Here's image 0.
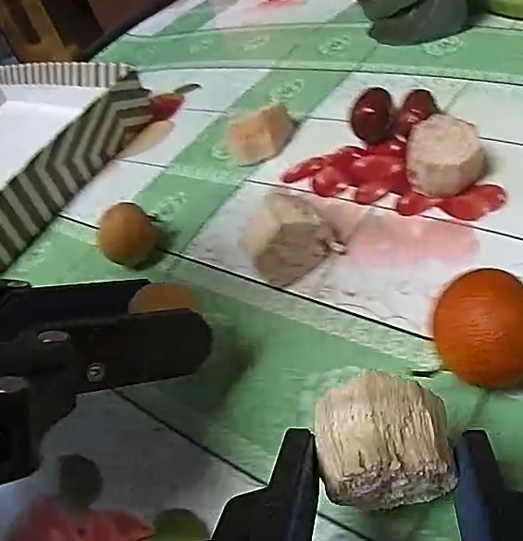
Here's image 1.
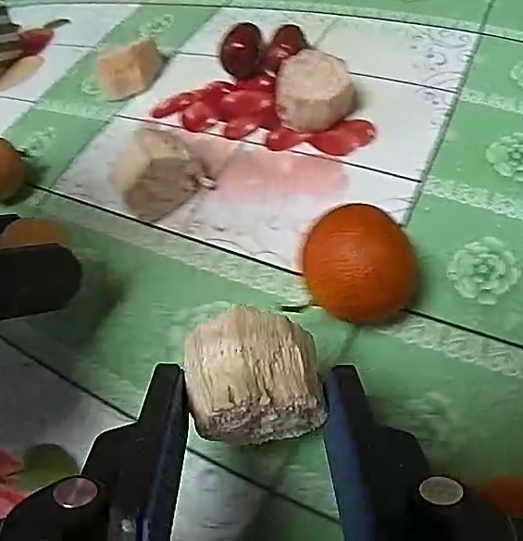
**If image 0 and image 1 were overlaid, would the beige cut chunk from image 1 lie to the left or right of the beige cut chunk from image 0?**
left

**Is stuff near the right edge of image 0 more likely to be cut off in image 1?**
no

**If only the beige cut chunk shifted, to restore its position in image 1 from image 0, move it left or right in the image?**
left

